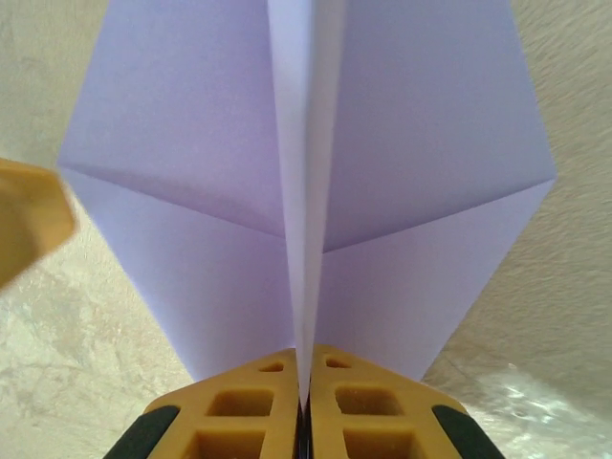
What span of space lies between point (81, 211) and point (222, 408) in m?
0.102

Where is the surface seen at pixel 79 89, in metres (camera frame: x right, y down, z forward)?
(-0.072, -0.044, 0.120)

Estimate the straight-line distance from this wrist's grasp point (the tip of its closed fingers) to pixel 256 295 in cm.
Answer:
2.4

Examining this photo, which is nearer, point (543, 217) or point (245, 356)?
point (543, 217)

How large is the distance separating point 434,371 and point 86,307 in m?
0.134

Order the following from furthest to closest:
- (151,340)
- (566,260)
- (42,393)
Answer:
(42,393) > (151,340) > (566,260)

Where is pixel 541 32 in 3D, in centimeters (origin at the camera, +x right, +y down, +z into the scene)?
(4.2, -3.4, 6.6)

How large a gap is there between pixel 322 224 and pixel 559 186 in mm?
48

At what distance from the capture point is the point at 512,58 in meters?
0.069

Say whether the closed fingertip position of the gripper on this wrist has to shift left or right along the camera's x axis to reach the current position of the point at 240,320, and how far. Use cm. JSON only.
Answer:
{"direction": "left", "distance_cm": 1.9}

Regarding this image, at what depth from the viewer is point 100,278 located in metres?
0.142

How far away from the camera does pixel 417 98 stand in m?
0.077

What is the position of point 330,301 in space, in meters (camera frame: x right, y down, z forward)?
(0.007, 0.018, 0.093)

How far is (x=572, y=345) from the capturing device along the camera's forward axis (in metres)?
0.077

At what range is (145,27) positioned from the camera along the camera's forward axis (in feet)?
0.330

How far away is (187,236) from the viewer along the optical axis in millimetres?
111

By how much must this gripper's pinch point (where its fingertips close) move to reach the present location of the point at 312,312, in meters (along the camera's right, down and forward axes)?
(0.001, -0.013, 0.001)

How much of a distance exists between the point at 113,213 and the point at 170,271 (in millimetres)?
27

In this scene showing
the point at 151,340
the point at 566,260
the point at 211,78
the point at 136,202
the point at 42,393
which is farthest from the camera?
the point at 42,393

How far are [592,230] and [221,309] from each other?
9.3 cm

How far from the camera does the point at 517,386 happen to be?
0.084 meters

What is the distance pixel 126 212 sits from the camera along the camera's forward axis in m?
0.118

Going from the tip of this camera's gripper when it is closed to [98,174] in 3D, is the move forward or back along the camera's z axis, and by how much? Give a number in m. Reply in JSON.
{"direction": "forward", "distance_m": 0.026}

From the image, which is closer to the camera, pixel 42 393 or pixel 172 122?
pixel 172 122

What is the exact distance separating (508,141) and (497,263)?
2.5 centimetres

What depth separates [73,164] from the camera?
121mm

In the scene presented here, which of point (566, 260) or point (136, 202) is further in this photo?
point (136, 202)
